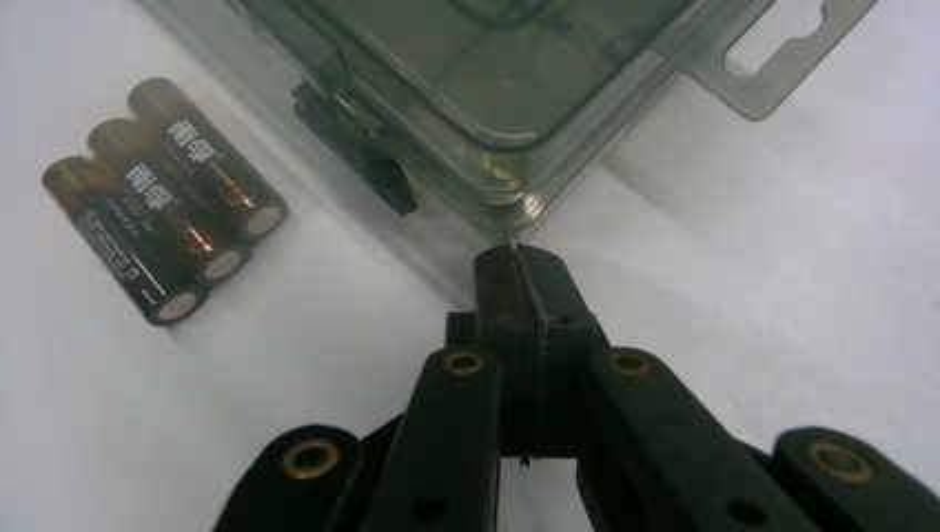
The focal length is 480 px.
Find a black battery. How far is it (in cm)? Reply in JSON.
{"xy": [193, 231], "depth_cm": 11.3}
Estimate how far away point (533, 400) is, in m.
0.079
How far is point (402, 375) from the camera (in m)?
0.115
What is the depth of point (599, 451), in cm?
7.2
